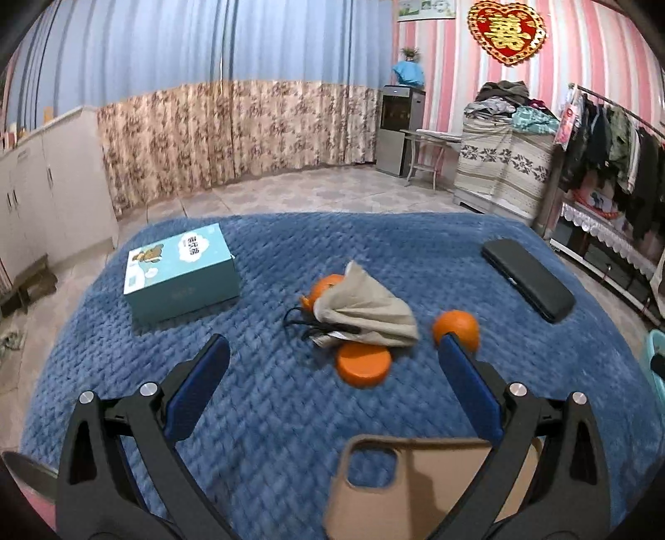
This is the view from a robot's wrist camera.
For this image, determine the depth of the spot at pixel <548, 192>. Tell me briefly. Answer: Roughly 1.472 metres from the viewpoint.
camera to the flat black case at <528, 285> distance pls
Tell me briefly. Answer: 0.250 metres, roughly.
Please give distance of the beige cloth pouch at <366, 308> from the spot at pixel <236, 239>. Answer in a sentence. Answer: It comes to 0.197 metres.
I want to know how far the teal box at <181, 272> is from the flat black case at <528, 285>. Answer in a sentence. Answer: I'd say 0.378 metres.
